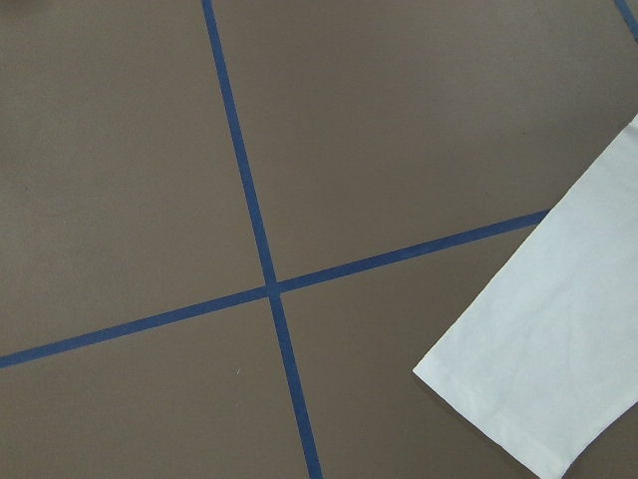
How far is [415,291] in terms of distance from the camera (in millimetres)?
393

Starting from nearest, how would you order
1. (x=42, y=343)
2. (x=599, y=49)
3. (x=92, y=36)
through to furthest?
(x=42, y=343)
(x=599, y=49)
(x=92, y=36)

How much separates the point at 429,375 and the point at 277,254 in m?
0.16

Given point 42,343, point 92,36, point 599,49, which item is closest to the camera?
point 42,343

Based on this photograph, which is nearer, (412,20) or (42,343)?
(42,343)

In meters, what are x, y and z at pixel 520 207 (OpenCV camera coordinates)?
(0.176, -0.031, 0.406)

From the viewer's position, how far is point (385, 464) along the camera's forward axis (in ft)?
1.18

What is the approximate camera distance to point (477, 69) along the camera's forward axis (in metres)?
0.45

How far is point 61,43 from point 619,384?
0.62 metres

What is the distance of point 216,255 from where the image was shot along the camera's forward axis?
0.41 meters

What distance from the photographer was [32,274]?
1.386 ft

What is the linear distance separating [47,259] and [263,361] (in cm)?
22.3

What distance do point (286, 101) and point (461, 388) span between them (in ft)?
1.00

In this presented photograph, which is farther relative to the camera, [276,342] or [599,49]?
[599,49]

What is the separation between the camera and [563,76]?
43.8 centimetres

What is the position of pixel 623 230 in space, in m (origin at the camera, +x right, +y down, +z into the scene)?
(0.259, -0.010, 0.393)

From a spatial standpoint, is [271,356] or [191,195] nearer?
[271,356]

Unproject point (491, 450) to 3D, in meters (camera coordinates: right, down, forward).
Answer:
(0.132, 0.160, 0.355)

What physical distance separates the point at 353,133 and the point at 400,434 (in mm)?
266

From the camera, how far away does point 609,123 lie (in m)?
0.42

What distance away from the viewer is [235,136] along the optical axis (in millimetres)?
446

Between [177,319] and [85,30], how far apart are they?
13.12 inches

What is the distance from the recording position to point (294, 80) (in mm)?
458
